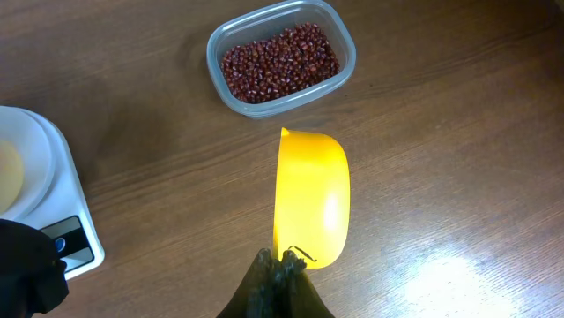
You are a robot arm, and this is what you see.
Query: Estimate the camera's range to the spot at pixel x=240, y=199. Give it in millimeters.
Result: Roughly 352 mm from the viewpoint.
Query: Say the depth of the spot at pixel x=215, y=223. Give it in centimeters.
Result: Somewhere near 34.4 cm.
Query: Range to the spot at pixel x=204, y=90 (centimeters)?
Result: About 38.2 cm from the camera.
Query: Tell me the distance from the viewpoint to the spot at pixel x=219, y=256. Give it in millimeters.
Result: Roughly 336 mm from the viewpoint.
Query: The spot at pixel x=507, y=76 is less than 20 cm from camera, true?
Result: No.
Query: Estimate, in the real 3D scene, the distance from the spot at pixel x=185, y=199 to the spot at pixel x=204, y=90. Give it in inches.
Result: Somewhere around 5.7 in.
